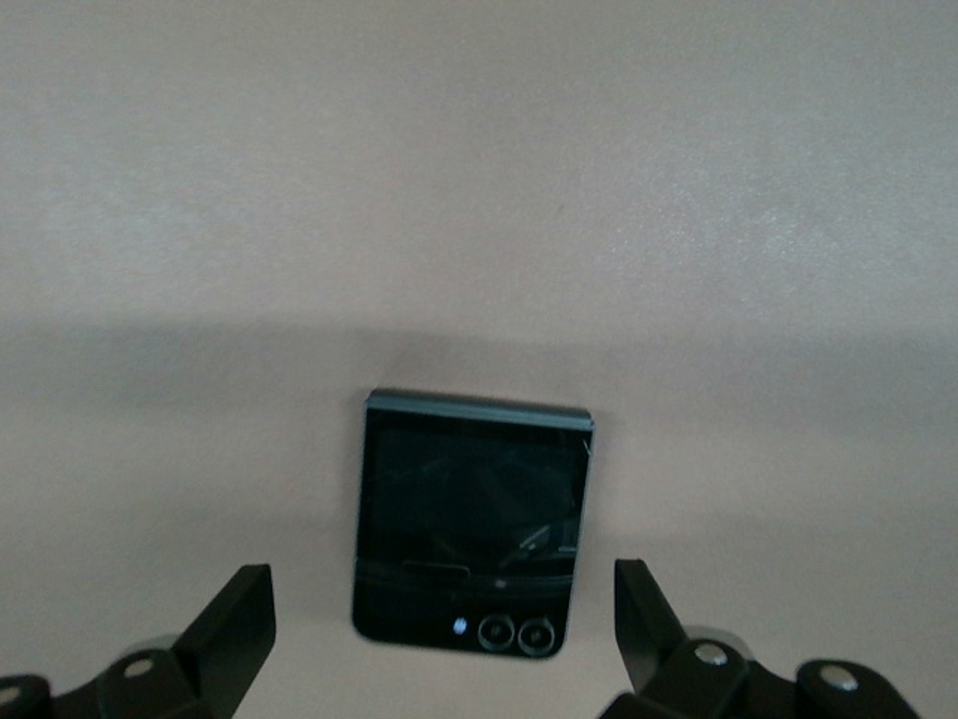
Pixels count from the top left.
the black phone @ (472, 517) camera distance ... 7.4 inches
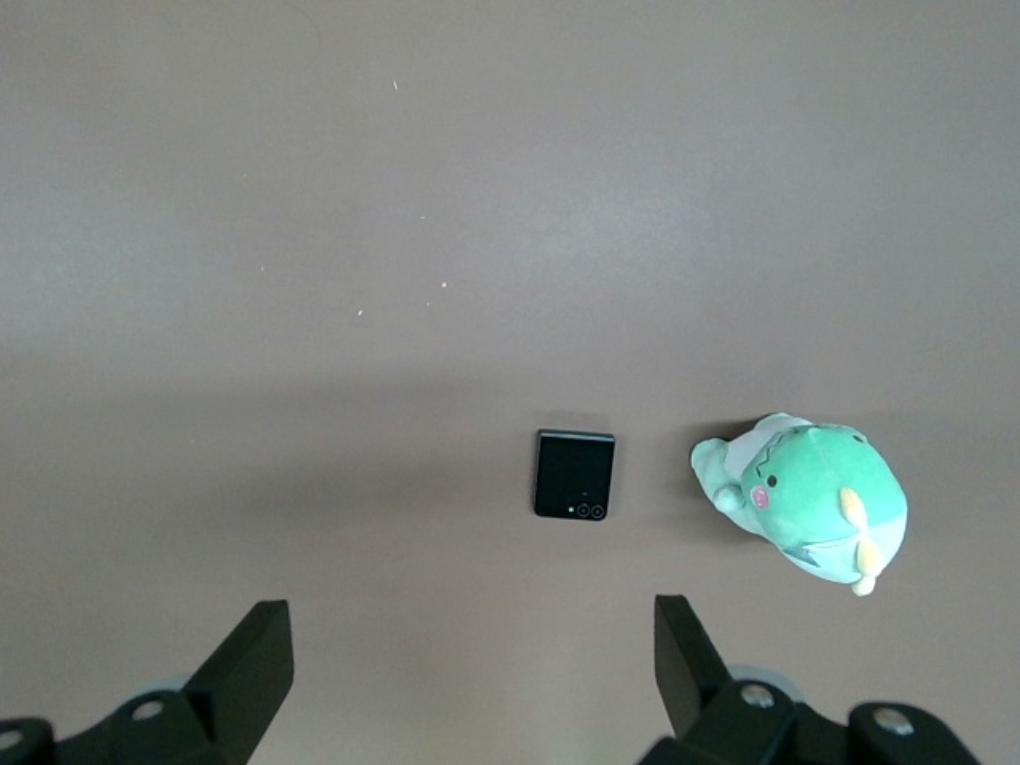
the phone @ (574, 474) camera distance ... 23.0 inches
